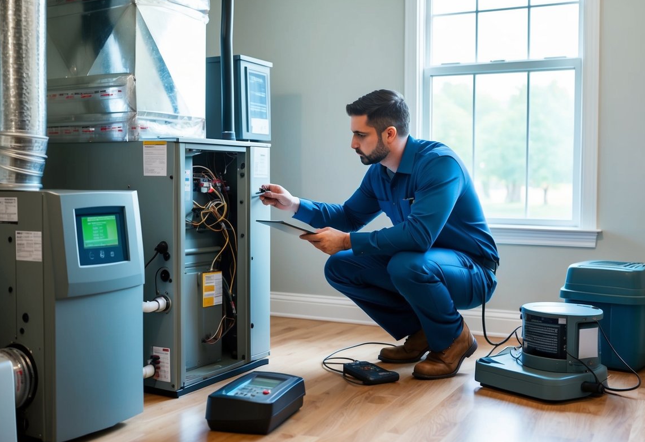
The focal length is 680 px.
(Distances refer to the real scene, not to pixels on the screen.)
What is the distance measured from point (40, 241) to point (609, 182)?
2617 mm

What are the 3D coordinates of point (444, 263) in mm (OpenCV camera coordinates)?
(496, 175, 2744)

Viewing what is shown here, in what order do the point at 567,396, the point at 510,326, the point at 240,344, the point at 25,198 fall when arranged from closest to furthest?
the point at 25,198 → the point at 567,396 → the point at 240,344 → the point at 510,326

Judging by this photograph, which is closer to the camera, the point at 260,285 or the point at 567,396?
the point at 567,396

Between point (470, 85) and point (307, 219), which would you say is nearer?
point (307, 219)

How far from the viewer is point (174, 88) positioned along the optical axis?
8.79 feet

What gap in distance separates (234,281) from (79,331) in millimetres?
922

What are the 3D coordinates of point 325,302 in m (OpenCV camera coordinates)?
(0.02, 0.49, 4.03)

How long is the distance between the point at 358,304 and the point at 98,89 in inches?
56.8

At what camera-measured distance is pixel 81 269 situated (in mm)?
1998

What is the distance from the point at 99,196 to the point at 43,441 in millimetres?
740

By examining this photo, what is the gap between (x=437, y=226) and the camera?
2.66 metres

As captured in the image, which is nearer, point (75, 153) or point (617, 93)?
point (75, 153)

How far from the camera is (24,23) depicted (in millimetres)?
2162

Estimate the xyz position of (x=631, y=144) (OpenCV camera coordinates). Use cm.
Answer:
(150, -37, 327)

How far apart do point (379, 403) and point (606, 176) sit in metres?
1.73

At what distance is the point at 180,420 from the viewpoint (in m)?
2.26

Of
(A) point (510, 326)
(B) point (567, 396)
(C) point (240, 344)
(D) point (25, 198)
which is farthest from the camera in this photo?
(A) point (510, 326)

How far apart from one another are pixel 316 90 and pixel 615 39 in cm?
164

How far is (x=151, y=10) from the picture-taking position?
8.46ft

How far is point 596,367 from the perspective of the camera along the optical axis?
250 cm

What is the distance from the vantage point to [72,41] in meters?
2.70

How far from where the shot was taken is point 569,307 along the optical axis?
256 centimetres
